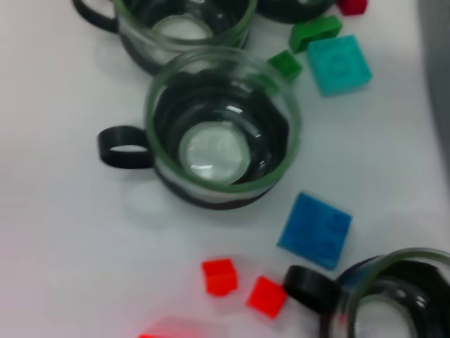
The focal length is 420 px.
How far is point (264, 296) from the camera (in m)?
0.21
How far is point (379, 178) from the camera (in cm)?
25.2
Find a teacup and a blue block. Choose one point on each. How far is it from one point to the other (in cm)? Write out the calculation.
Teacup: at (221, 127), depth ~ 24.6 cm
Blue block: at (316, 229), depth ~ 22.9 cm
Offset across the image ~ 7.6 cm
Depth offset = 24.6 - 22.9 = 1.7 cm
Distance = sqrt(offset across the image**2 + depth offset**2) = sqrt(7.6**2 + 1.7**2) = 7.8 cm
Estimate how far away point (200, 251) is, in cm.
22.2
